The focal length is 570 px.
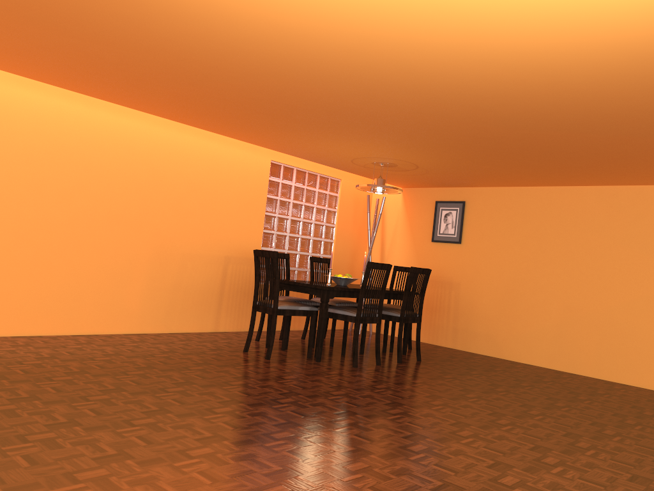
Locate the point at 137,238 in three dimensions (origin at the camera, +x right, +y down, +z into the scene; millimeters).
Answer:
(-1558, -55, 4660)

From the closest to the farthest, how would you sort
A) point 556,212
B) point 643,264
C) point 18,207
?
point 18,207
point 643,264
point 556,212

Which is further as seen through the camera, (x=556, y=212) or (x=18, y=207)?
(x=556, y=212)

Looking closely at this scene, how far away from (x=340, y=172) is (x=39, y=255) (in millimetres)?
3363

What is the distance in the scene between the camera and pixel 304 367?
4014 millimetres

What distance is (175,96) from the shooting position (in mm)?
3652

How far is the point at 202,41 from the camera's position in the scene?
2622 millimetres

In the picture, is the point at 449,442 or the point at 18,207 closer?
the point at 449,442

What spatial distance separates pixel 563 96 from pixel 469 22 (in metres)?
0.96

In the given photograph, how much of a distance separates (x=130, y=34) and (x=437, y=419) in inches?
96.1

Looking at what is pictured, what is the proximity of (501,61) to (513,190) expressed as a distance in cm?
340

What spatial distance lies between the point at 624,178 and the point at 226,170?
345 cm

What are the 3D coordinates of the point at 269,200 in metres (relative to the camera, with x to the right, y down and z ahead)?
(-0.58, -0.45, 5.70)

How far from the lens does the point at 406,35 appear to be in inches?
90.9

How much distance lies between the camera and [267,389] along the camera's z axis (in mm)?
3240

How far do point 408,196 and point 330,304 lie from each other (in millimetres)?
1955

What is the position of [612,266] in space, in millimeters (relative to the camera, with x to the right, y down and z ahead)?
(2519, 189, 4991)

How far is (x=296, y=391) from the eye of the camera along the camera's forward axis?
10.7ft

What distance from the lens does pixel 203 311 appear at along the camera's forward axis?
5.18 metres

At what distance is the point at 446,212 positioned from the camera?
20.2 ft

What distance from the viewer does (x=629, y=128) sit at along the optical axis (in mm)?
3270

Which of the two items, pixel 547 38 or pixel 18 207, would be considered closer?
pixel 547 38

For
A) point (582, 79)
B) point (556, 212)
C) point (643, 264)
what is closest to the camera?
point (582, 79)
